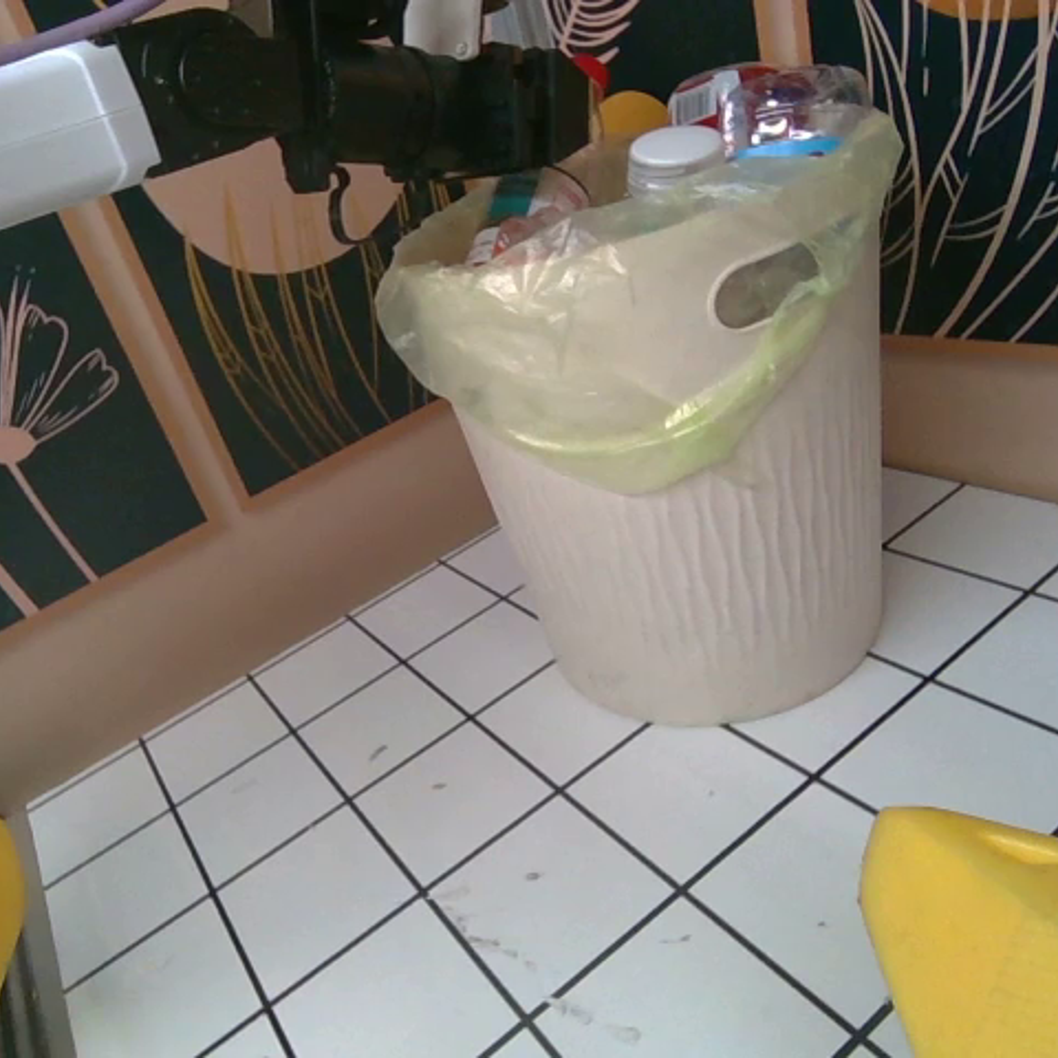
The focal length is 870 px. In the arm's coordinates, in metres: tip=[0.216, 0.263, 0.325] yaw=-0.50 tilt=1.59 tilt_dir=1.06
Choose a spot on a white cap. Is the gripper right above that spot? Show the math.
White cap: pixel (673, 153)
Going straight down, the gripper lands: below the picture
Offset right in the picture: about 0.116 m
Offset up in the picture: about 0.323 m
Picture right, in the arm's axes = (cos(yaw), sin(yaw)) = (cos(-0.50), sin(-0.50)) = (0.878, -0.479)
Picture up, in the arm's axes = (-sin(yaw), cos(yaw)) = (0.479, 0.878)
Move = offset right * picture right + offset up * picture up = 0.116 * (0.878, -0.479) + 0.323 * (0.479, 0.878) = (0.257, 0.228) m
Goal = tip + move = (0.216, 0.263) + (0.257, 0.228) = (0.473, 0.491) m
Length of the move = sqrt(0.257^2 + 0.228^2) = 0.344 m
Lined up (within 0.02 m)? 0.344 >= 0.02, so no
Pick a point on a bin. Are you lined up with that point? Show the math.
Bin: pixel (697, 552)
Going straight down, the gripper lands: below the picture
Offset right in the picture: about 0.093 m
Offset up in the picture: about 0.326 m
Picture right, in the arm's axes = (cos(yaw), sin(yaw)) = (cos(-0.50), sin(-0.50)) = (0.878, -0.479)
Picture up, in the arm's axes = (-sin(yaw), cos(yaw)) = (0.479, 0.878)
Move = offset right * picture right + offset up * picture up = 0.093 * (0.878, -0.479) + 0.326 * (0.479, 0.878) = (0.238, 0.242) m
Goal = tip + move = (0.216, 0.263) + (0.238, 0.242) = (0.454, 0.505) m
Length of the move = sqrt(0.238^2 + 0.242^2) = 0.339 m
Lined up (within 0.02 m)? 0.339 >= 0.02, so no
